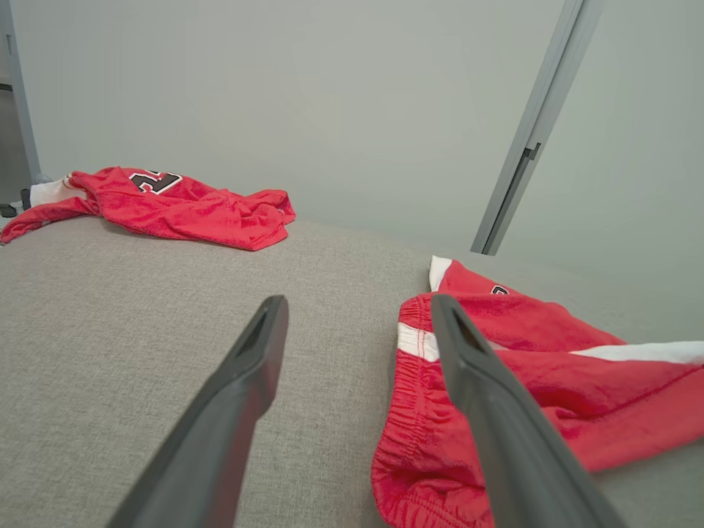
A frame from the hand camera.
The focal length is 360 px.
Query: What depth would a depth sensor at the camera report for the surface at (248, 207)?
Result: 18.5 inches or so.
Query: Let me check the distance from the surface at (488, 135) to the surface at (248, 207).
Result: Around 18.8 inches, point to point.
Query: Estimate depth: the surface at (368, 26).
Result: It's about 23.7 inches away.
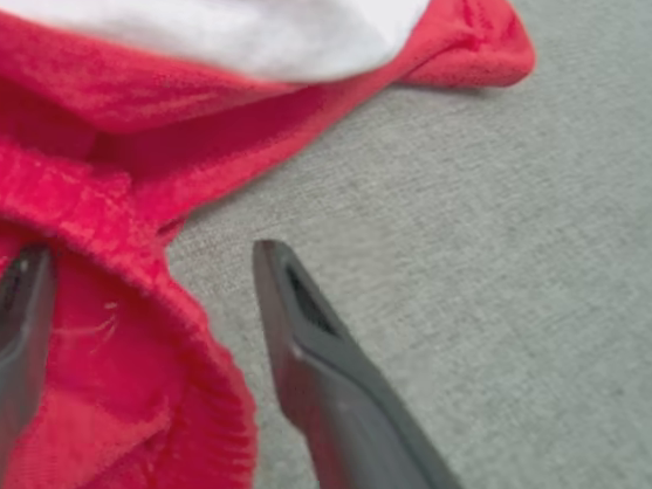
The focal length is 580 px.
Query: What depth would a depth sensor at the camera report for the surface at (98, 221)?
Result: 3.6 inches or so.
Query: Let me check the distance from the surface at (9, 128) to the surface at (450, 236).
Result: Around 4.4 inches, point to point.
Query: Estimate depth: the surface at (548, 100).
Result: It's about 8.5 inches away.
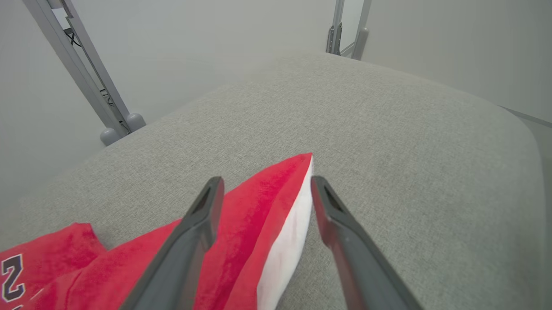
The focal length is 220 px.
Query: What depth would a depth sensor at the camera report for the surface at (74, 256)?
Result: 6.1 inches or so.
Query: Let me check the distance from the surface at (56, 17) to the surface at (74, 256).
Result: Around 17.4 inches, point to point.
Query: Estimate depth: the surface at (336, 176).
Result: It's about 9.1 inches away.
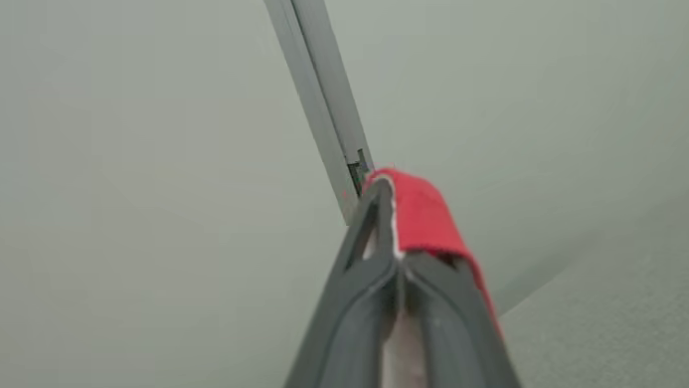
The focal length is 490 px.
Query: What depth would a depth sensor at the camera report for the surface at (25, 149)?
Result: 19.0 inches or so.
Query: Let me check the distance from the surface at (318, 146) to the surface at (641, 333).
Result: Around 15.3 inches, point to point.
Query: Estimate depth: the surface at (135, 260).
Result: It's about 22.0 inches away.
